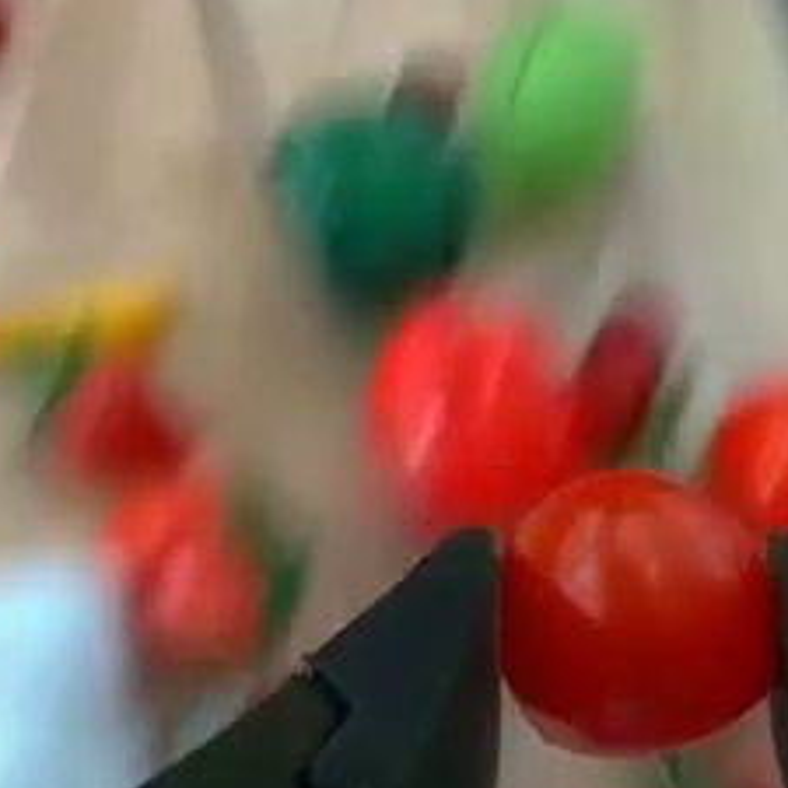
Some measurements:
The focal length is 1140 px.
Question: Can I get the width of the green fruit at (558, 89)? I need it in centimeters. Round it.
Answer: Roughly 5 cm.

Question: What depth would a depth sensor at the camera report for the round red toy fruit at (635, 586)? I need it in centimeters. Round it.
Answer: Roughly 10 cm.

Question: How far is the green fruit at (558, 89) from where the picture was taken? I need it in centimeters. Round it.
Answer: Roughly 35 cm.

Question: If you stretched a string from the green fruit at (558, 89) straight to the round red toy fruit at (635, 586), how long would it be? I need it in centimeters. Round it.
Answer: Roughly 27 cm.

